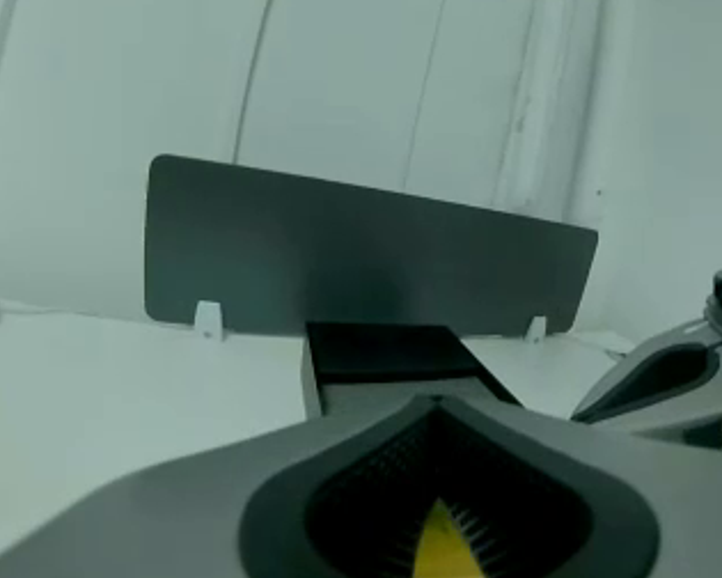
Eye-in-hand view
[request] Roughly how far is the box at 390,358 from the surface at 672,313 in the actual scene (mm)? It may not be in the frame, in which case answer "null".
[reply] approximately 714 mm
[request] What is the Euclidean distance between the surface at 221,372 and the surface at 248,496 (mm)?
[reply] approximately 430 mm
